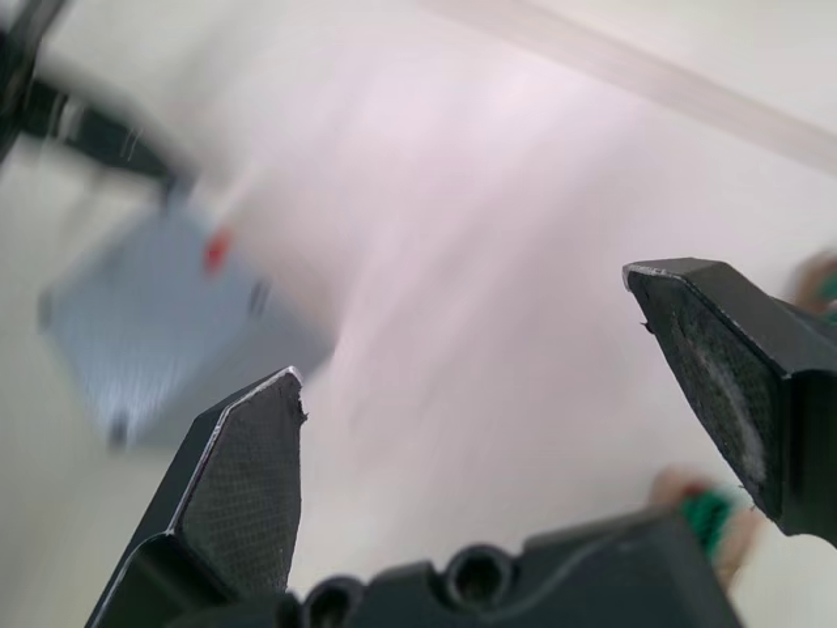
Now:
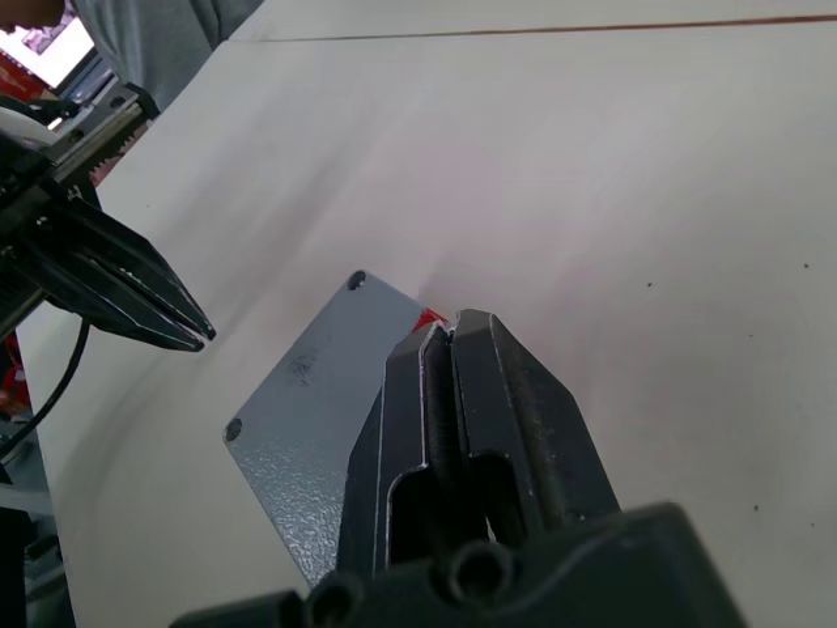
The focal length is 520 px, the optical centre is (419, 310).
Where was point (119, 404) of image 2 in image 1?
out of view
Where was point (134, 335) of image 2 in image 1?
out of view
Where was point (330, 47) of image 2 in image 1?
out of view
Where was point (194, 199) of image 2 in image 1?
out of view
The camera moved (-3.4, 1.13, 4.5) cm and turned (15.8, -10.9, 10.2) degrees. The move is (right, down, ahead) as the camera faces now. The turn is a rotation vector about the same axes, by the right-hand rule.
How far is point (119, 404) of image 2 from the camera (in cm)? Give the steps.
Same point in image 1: out of view, so can't triangulate
Depth ≈ 28.6 cm
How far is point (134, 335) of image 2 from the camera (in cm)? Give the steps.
Same point in image 1: out of view, so can't triangulate
Depth ≈ 17.1 cm
